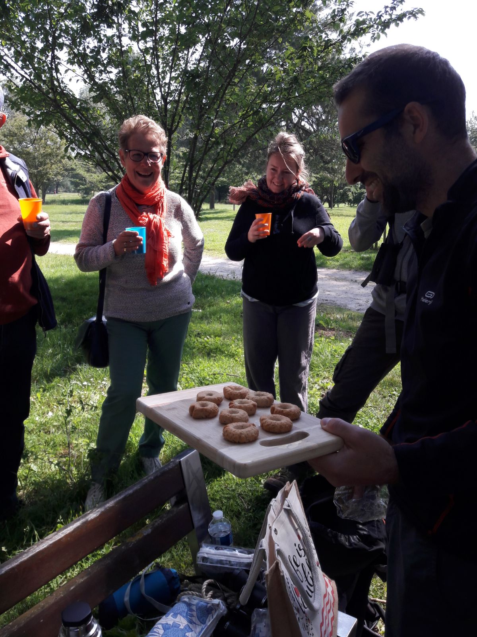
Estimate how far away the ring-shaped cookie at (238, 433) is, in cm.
185.4
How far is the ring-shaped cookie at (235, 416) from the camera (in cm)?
203.5
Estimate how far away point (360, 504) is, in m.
1.939
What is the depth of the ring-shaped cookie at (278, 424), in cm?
196.3
